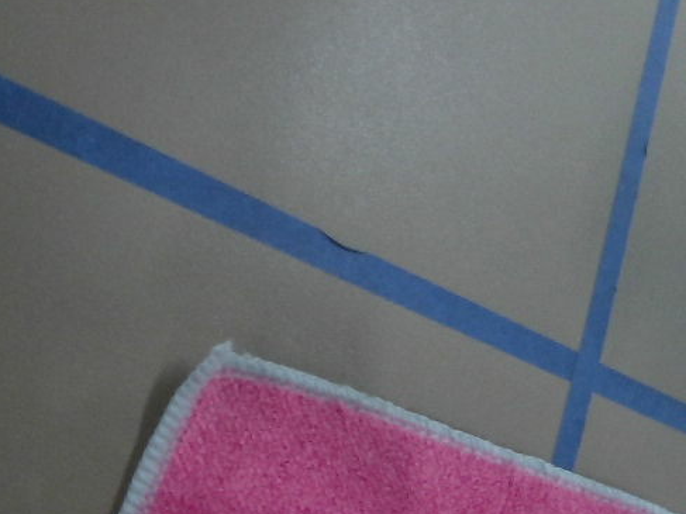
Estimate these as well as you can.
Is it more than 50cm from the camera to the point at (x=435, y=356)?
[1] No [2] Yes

[1]

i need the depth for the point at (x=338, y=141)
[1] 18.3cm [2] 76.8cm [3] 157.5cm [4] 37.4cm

[1]

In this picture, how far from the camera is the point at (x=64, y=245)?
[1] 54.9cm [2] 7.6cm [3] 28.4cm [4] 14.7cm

[4]

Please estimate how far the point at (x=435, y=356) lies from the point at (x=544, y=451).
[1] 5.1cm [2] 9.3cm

[1]

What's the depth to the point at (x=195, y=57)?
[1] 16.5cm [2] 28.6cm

[1]

